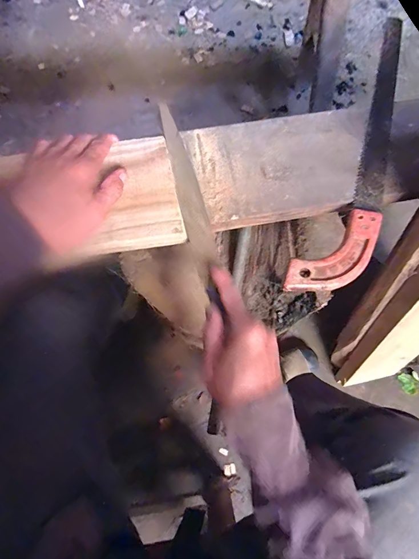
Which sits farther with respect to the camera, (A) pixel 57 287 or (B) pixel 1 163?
(A) pixel 57 287

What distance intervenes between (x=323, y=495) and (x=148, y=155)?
392 millimetres

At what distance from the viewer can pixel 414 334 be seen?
0.60m

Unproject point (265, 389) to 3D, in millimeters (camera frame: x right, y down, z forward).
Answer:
(51, 99, 294)

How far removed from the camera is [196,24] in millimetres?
1115

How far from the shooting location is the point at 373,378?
79.6 cm

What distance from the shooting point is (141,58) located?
1.08 metres

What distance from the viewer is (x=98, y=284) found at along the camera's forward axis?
691mm

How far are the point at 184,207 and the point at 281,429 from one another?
0.862 ft

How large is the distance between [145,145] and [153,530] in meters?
0.72

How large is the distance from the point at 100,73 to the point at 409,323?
1133 mm

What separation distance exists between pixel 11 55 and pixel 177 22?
22.32 inches

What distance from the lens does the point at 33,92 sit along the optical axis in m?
1.02

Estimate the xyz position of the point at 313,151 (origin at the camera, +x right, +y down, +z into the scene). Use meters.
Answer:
(0.144, -0.178, 0.455)

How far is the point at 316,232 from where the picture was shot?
51.9 centimetres

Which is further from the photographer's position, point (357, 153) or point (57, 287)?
point (57, 287)

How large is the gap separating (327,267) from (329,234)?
13.5 centimetres

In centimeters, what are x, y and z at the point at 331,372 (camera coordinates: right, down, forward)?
(31.4, 23.9, 84.3)

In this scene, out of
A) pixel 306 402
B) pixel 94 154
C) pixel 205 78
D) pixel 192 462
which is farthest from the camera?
pixel 205 78

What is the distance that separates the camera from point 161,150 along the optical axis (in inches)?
16.16

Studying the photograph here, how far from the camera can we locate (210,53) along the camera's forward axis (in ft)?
3.60

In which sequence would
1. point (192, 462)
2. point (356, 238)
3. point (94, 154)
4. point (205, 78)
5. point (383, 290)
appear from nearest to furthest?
point (94, 154), point (356, 238), point (383, 290), point (192, 462), point (205, 78)

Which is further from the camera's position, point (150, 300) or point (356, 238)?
point (150, 300)
